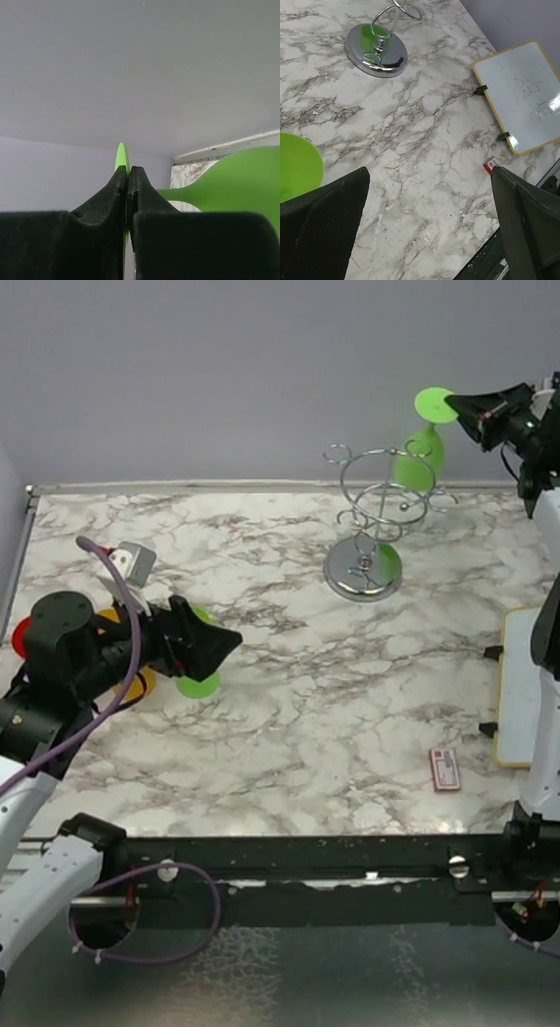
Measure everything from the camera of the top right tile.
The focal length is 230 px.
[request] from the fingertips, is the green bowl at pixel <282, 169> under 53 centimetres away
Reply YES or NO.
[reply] YES.
